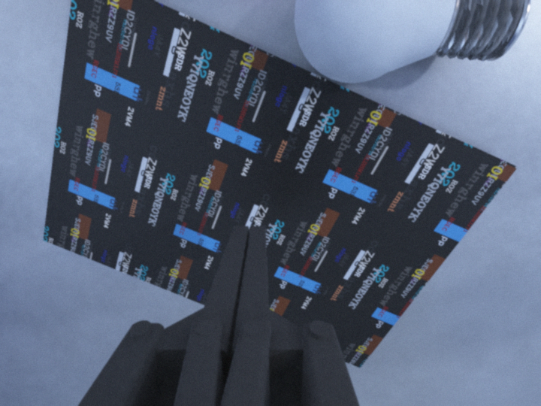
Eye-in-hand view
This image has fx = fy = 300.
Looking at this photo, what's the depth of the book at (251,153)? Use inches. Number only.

6.2

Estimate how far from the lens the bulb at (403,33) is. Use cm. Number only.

10.4

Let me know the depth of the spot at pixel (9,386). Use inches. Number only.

10.9

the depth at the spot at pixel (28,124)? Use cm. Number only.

17.9

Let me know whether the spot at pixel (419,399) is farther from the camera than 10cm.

Yes.

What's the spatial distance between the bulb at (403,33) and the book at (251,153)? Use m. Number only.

0.085

